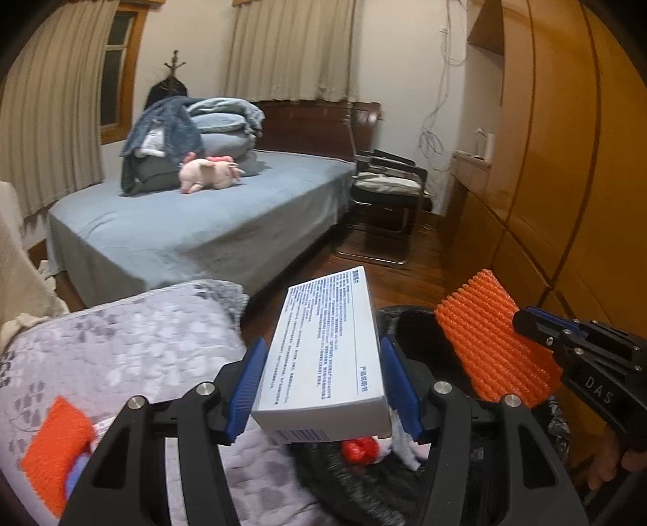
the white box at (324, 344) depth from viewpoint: 11.1 cm
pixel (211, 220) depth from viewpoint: 70.2 cm
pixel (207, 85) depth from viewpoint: 214.6 cm
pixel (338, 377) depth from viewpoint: 9.0 cm
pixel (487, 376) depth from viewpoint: 13.6 cm
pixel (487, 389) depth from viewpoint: 13.1 cm
